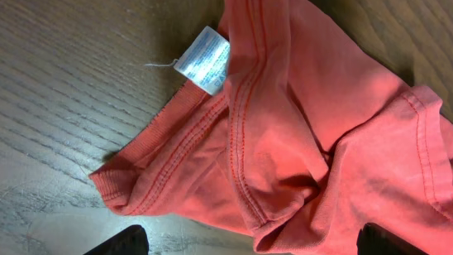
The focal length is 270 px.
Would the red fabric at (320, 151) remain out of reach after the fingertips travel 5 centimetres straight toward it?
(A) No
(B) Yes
B

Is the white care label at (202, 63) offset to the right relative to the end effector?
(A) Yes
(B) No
B

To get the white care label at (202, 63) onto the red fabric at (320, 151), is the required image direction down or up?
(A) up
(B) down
B

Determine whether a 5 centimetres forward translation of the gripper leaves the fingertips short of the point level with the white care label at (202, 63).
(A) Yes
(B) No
A

